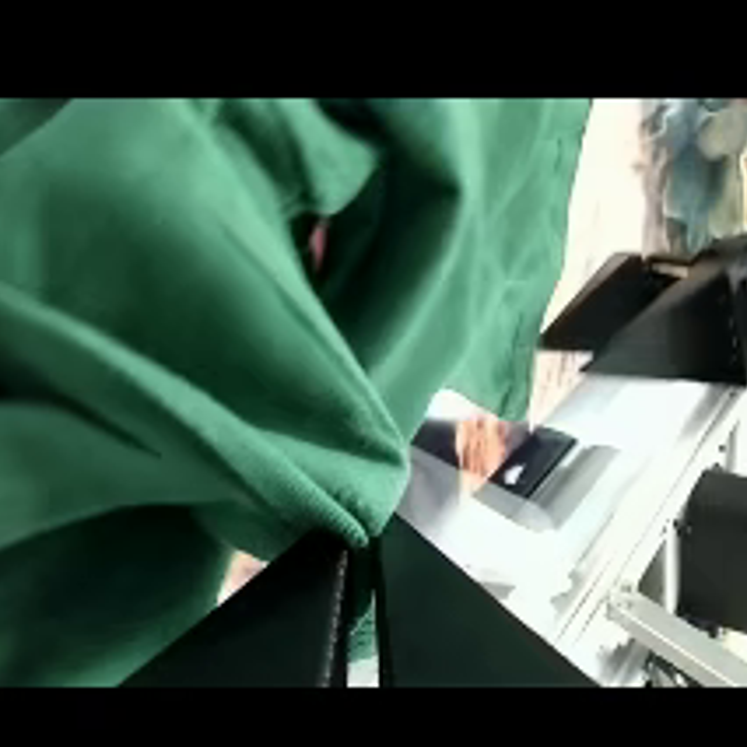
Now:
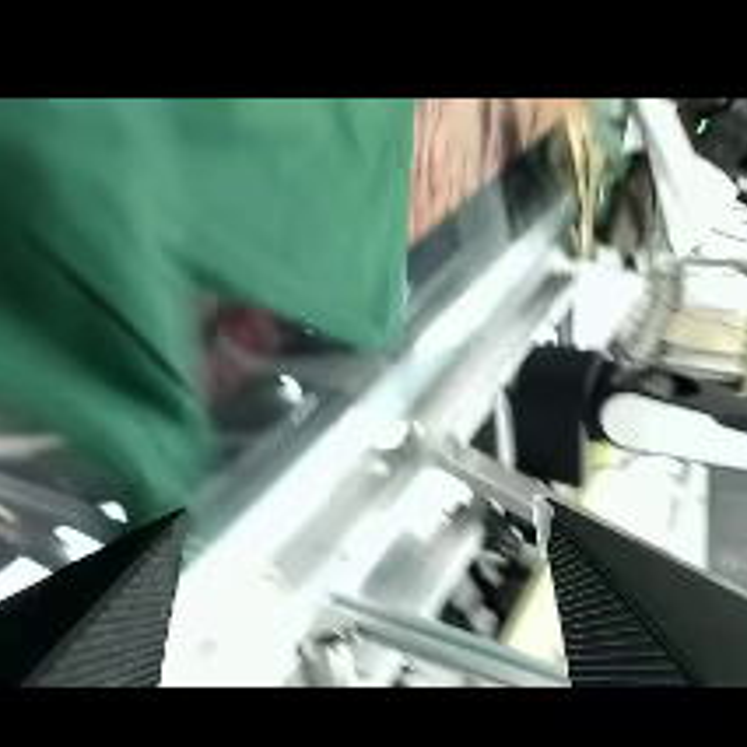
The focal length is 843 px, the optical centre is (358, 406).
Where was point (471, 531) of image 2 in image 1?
[632, 677]
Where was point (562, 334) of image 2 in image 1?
[727, 455]
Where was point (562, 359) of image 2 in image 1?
[740, 494]
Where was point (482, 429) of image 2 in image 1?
[648, 570]
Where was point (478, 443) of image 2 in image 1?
[645, 583]
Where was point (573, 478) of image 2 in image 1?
out of view
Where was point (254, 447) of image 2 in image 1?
hidden
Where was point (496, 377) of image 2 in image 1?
[667, 512]
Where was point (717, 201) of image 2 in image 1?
out of view
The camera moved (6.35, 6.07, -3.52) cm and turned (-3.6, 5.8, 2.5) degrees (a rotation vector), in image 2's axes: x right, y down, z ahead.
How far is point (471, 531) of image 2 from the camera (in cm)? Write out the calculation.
Same point in image 1: (632, 677)
Lens distortion: small
Without the rotation = (632, 677) rotated by (3.6, -5.8, -2.5) degrees = (546, 603)
Parallax in x = 546 - 471 = 75 px
Pixels from centre = 546 - 358 = 188 px
Depth = (focal length * move right - pixels from centre * move ahead) / parallax = (843 * 6.35 - 188 * (-3.52)) / 75 = (5353.05 - (-661.76)) / 75 = 6014.81 / 75 = 80.2 cm
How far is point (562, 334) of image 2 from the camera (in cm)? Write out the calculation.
Same point in image 1: (727, 455)
Lens distortion: small
Without the rotation = (727, 455) rotated by (3.6, -5.8, -2.5) degrees = (630, 387)
Parallax in x = 630 - 562 = 68 px
Pixels from centre = 630 - 358 = 272 px
Depth = (focal length * move right - pixels from centre * move ahead) / parallax = (843 * 6.35 - 272 * (-3.52)) / 68 = (5353.05 - (-957.44)) / 68 = 6310.49 / 68 = 92.8 cm
